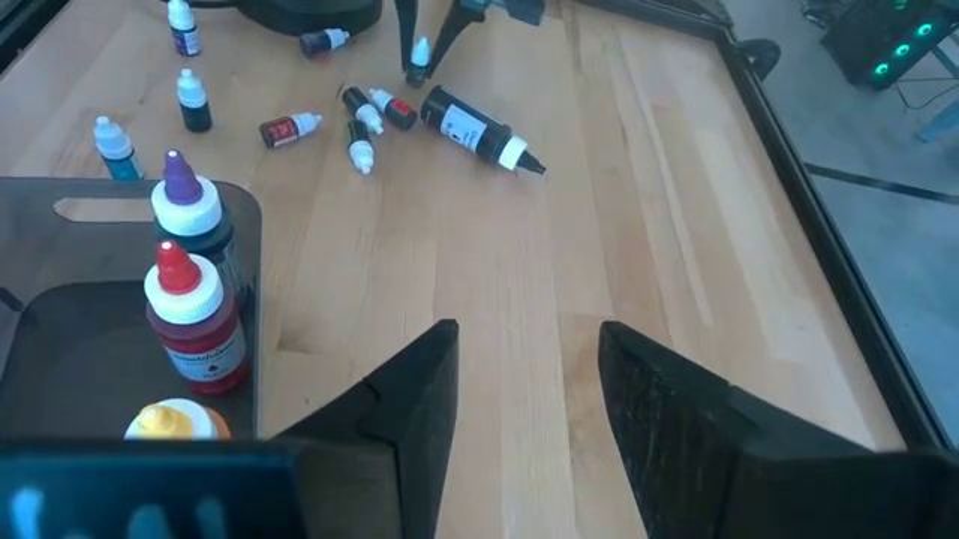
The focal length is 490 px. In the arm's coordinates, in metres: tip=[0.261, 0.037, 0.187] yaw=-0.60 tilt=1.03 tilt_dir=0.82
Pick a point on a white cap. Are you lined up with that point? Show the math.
White cap: at (114, 144)
Going straight down, the gripper lands at: (406, 517)
Offset right in the picture ≈ -0.208 m
Offset up in the picture ≈ 0.191 m
Picture right, in the arm's axes = (cos(yaw), sin(yaw)) = (cos(-0.60), sin(-0.60)) = (0.825, -0.565)
Picture up, in the arm's axes = (-sin(yaw), cos(yaw)) = (0.565, 0.825)
Move = offset right × picture right + offset up × picture up = -0.208 × (0.825, -0.565) + 0.191 × (0.565, 0.825) = (-0.064, 0.275) m
New position = tip + move = (0.261, 0.037) + (-0.064, 0.275) = (0.197, 0.312) m
Length of the move = √((-0.064)² + 0.275²) = 0.282 m
Lined up (within 0.02 m)? 0.282 ≥ 0.02, so no
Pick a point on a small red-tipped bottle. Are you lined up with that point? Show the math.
Small red-tipped bottle: at (191, 312)
Going straight down, the gripper lands at: (406, 517)
Offset right in the picture ≈ -0.111 m
Offset up in the picture ≈ 0.059 m
Picture right, in the arm's axes = (cos(yaw), sin(yaw)) = (cos(-0.60), sin(-0.60)) = (0.825, -0.565)
Picture up, in the arm's axes = (-sin(yaw), cos(yaw)) = (0.565, 0.825)
Move = offset right × picture right + offset up × picture up = -0.111 × (0.825, -0.565) + 0.059 × (0.565, 0.825) = (-0.058, 0.111) m
New position = tip + move = (0.261, 0.037) + (-0.058, 0.111) = (0.203, 0.148) m
Length of the move = √((-0.058)² + 0.111²) = 0.125 m
Lined up (within 0.02 m)? 0.125 ≥ 0.02, so no
